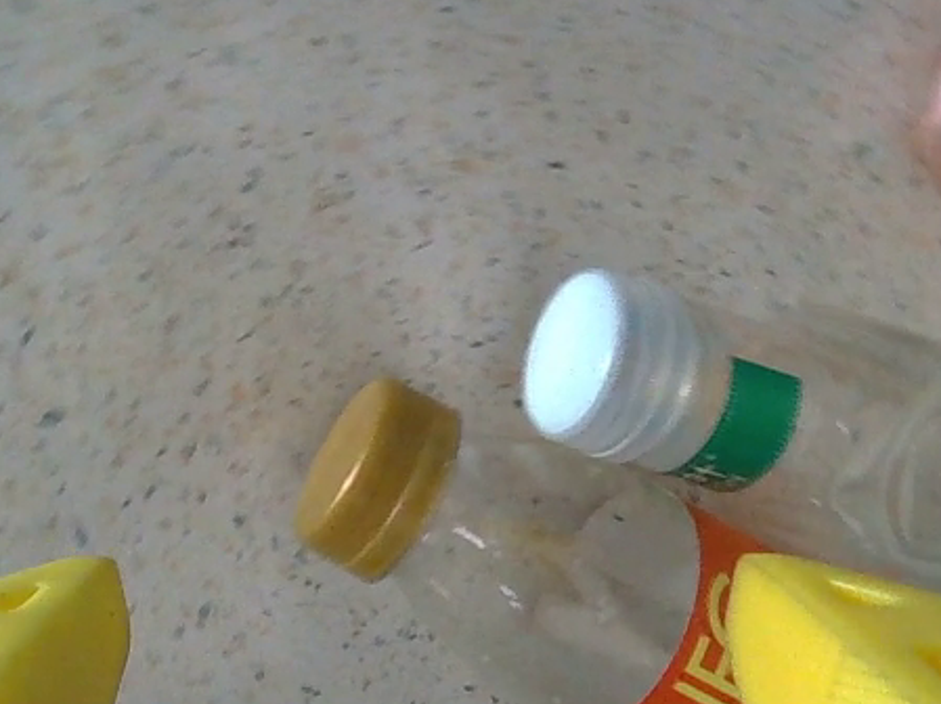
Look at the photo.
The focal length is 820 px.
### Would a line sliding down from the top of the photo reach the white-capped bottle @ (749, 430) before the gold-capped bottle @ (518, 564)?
Yes

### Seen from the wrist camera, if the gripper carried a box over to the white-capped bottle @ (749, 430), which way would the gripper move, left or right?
Right

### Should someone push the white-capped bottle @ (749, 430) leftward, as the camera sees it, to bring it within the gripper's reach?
Yes

